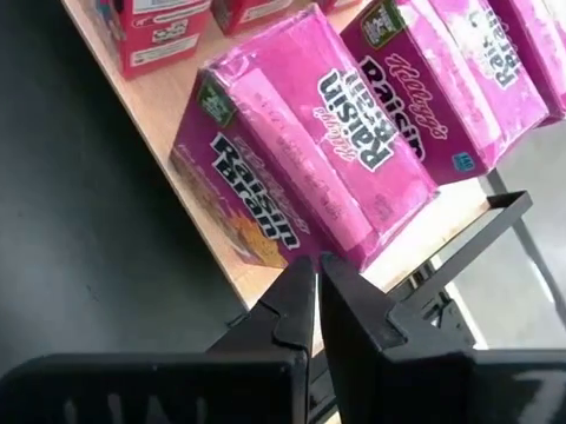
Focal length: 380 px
Query: Give me the difference in range between pixel (53, 230) and the shelf board at (217, 254), the first being farther. Reply in plain English.
Result: Roughly 9.8 cm.
Query: Measure the straight-line distance from the shelf board at (217, 254) to pixel (53, 230). Reply in plain English.
Result: Close to 17.9 cm.
Query: What's the depth to pixel (546, 319)? Reply in plain English.
Result: Estimated at 163.7 cm.
Query: What's the depth to pixel (44, 299)? Reply in plain English.
Result: I'd say 30.5 cm.
